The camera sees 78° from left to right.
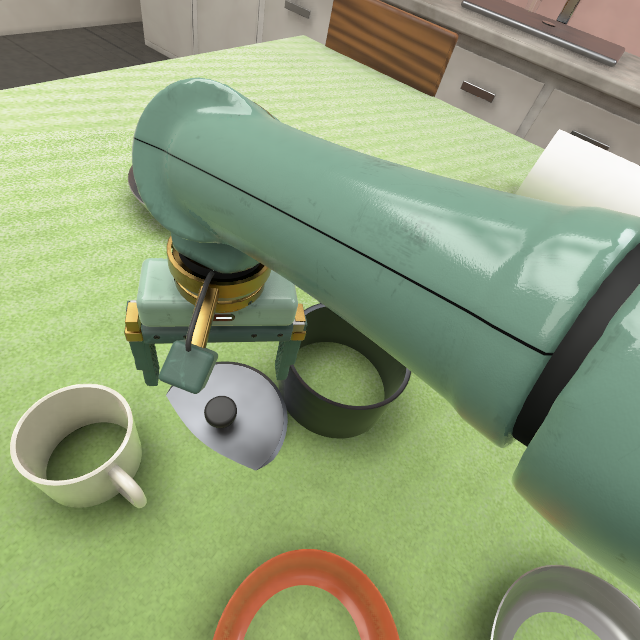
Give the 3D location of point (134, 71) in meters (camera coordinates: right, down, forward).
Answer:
(-0.491, -0.658, 1.038)

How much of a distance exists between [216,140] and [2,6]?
150.49 inches

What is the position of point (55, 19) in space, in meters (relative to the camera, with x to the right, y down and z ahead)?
(-1.971, -2.239, 2.918)

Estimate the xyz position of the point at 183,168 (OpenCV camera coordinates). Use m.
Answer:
(-0.064, -0.071, 0.184)

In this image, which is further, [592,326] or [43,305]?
[43,305]

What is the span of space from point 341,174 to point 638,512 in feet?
0.380

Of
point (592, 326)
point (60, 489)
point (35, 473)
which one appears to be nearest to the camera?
point (592, 326)

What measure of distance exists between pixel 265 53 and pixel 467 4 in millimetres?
1263

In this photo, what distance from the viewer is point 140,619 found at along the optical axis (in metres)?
0.354

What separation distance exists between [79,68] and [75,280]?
293.9 cm

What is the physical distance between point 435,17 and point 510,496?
7.160ft

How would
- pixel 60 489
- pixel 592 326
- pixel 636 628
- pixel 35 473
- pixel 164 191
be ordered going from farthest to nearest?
pixel 636 628 > pixel 35 473 > pixel 60 489 > pixel 164 191 > pixel 592 326

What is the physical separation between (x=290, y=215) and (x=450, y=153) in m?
1.141

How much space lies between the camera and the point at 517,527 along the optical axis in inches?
18.82

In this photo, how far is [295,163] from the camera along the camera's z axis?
5.74 inches

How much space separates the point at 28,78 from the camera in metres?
2.434

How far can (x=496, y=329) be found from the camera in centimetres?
8.8

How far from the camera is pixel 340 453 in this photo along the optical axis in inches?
19.33

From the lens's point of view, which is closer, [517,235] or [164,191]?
[517,235]

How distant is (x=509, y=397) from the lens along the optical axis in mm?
89

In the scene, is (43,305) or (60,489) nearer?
(60,489)

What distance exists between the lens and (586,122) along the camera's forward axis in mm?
1824

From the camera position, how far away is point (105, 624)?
0.347 meters
